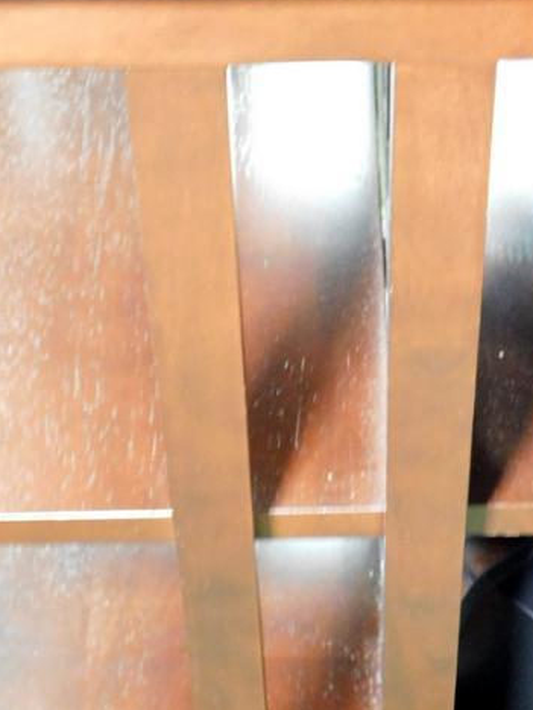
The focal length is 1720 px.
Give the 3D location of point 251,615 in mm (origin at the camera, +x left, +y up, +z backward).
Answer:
(6, -103, -686)

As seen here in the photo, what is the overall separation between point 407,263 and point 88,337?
198mm

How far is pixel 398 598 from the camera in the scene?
0.68 metres

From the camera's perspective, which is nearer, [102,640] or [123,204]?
[123,204]

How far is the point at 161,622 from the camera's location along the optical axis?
3.22ft

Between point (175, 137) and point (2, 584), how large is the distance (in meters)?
0.56

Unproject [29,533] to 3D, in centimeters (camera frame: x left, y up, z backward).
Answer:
(9, -7, -66)

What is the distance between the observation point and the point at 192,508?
2.09ft

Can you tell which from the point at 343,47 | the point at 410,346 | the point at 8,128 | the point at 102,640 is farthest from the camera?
the point at 102,640

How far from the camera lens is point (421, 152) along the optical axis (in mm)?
514

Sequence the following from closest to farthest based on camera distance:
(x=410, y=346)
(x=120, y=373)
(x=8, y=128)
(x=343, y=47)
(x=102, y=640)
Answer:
(x=343, y=47) < (x=410, y=346) < (x=120, y=373) < (x=8, y=128) < (x=102, y=640)

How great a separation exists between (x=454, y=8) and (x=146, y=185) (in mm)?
112

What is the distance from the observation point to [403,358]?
22.7 inches

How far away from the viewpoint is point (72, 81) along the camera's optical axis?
0.84 metres

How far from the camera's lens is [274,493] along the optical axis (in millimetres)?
648

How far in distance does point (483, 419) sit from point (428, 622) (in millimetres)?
86

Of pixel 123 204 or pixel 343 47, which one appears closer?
pixel 343 47

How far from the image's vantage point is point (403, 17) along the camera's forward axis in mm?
478

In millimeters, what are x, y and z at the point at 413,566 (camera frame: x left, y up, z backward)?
(-57, -82, -663)

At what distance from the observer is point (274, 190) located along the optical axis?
0.75 metres

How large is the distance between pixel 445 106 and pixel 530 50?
0.10ft

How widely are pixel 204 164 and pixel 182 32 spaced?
5 centimetres

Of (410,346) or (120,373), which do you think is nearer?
(410,346)
